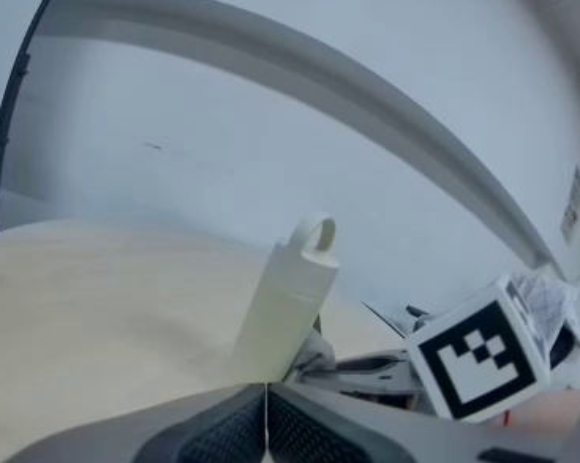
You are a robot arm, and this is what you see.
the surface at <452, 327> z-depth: 4.4 inches
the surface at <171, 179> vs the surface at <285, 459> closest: the surface at <285, 459>
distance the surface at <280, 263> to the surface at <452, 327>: 4.8 inches
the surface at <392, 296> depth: 44.0 inches
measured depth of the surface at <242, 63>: 30.4 inches
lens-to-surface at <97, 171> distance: 28.6 inches
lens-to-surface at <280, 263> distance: 7.2 inches
